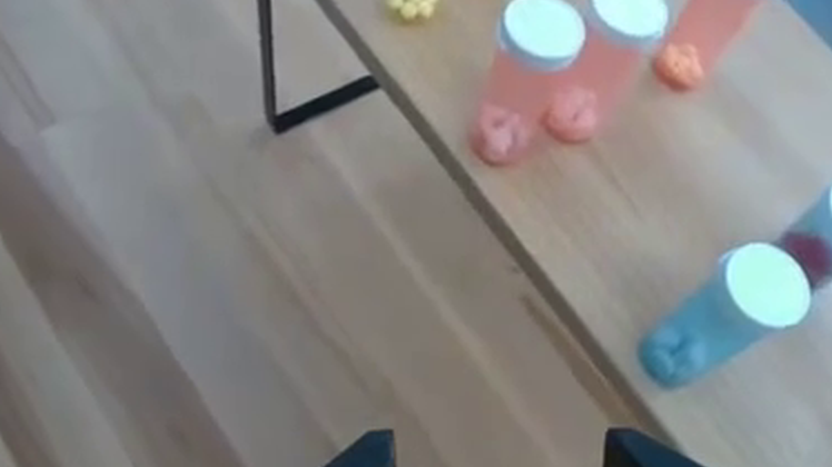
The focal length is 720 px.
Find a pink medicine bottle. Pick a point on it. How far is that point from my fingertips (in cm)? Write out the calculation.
Where the fingertips would meet: at (514, 456), depth ≈ 10.9 cm
Pink medicine bottle: at (541, 25), depth ≈ 22.3 cm
Forward = object depth - fingertip depth = 22.3 - 10.9 = 11.4 cm
Right of the fingertips ≈ 2.0 cm
Down from the fingertips ≈ -11.4 cm
Total distance = √(forward² + right² + down²) = √(11.4² + 2.0² + (-11.4)²) = 16.2 cm
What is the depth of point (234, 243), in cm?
40.2
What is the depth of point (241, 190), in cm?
41.4
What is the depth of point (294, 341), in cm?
38.7
